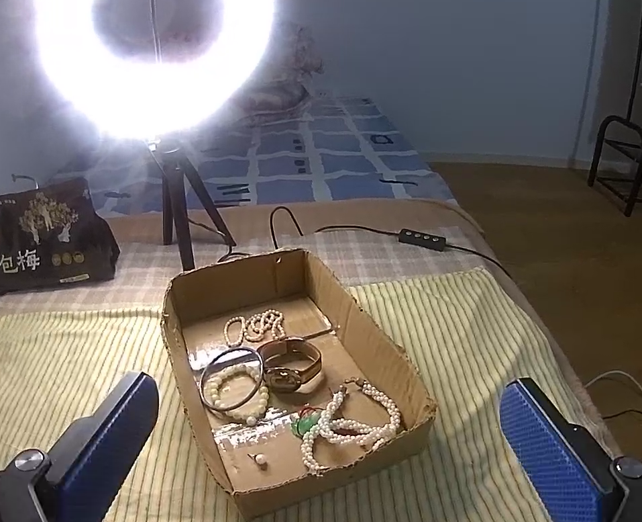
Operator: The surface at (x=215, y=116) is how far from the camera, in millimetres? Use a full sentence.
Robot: From where the picture was taken, the surface at (x=215, y=116) is about 1196 millimetres away.
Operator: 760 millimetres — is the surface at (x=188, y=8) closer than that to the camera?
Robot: Yes.
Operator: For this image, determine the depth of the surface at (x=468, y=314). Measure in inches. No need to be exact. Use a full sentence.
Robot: Relative to the camera, the surface at (x=468, y=314) sits at a depth of 18 inches.
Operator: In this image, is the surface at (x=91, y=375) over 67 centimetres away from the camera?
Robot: No.
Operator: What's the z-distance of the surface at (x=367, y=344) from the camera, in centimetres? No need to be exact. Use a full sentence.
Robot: The surface at (x=367, y=344) has a depth from the camera of 38 centimetres.
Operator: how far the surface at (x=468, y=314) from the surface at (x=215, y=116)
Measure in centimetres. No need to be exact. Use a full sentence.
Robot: The 3D distance between the surface at (x=468, y=314) and the surface at (x=215, y=116) comes to 103 centimetres.
